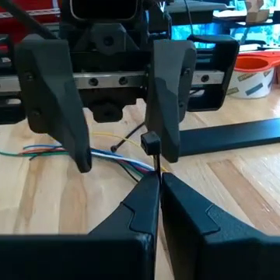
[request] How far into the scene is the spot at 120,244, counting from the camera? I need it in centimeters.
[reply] 3.4
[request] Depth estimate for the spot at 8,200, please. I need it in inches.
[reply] 10.9
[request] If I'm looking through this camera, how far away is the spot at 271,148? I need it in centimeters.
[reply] 33.0
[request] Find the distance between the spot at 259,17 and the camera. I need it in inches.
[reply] 81.3
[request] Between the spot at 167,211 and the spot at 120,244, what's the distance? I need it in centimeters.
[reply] 5.8
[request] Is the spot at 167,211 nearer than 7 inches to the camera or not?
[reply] yep
